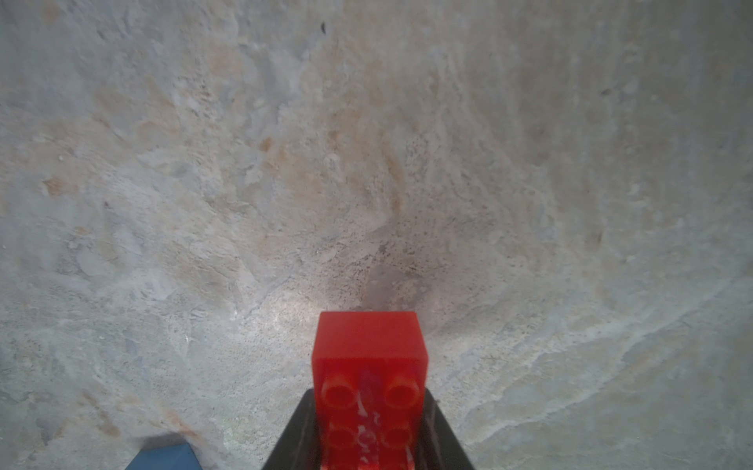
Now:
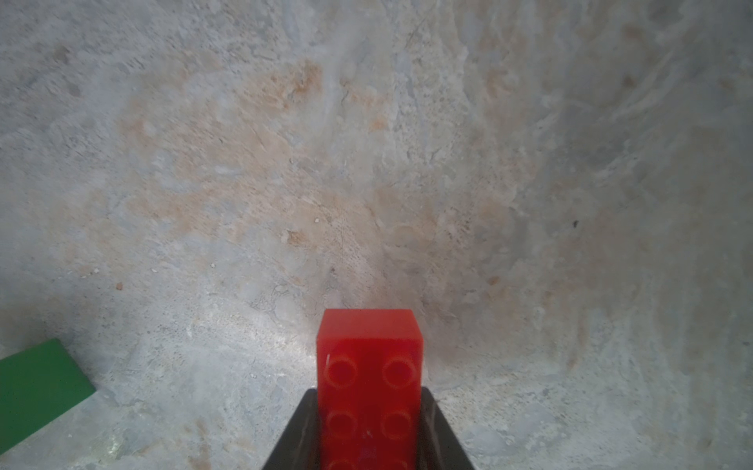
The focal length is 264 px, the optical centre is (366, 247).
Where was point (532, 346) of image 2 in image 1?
[345, 205]
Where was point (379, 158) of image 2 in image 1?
[76, 56]
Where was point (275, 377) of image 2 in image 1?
[120, 332]
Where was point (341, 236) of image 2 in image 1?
[92, 166]
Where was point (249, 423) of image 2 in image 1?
[124, 382]
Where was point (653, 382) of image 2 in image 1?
[502, 190]
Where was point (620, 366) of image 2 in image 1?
[455, 187]
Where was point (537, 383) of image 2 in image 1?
[369, 243]
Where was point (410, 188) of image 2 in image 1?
[127, 77]
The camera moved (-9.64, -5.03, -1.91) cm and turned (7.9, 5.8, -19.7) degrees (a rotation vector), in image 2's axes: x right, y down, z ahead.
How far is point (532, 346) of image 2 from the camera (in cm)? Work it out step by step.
Match in image 1: (345, 205)
Lens distortion: small
Without the rotation = (345, 205) rotated by (-7.9, -5.8, 19.7) degrees = (328, 232)
Disparity in x = 328 - 532 = -204 px
Pixels from centre = 328 - 366 = -38 px
Depth = (focal length × move right - pixels from centre × move ahead) / disparity = (264 × (-9.64) - (-38) × (-1.91)) / (-204) = (-2544.96 - 72.58) / (-204) = -2617.54 / (-204) = 12.8 cm
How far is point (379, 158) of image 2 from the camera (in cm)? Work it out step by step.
Match in image 1: (76, 56)
Lens distortion: small, but non-square pixels can throw off triangulation
Depth ≈ 11.8 cm
